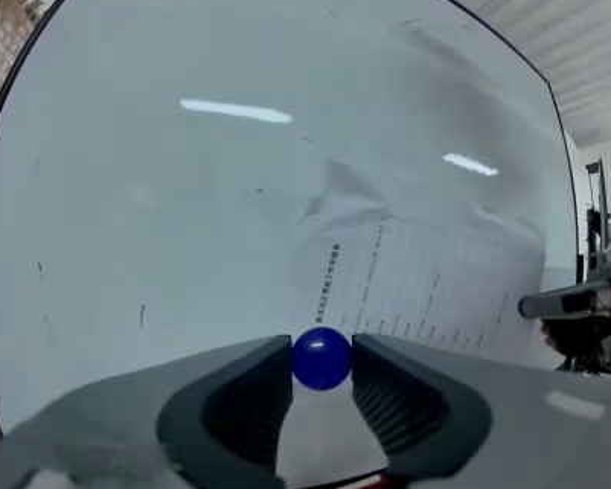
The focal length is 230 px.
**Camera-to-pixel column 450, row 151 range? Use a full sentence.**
In camera coordinates, pixel column 450, row 151 has a depth of 26.0 centimeters.

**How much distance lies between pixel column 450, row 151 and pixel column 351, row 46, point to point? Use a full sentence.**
As the crow flies, pixel column 450, row 151 to pixel column 351, row 46 is 19.0 centimeters.

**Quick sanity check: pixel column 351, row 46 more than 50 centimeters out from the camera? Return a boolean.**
false

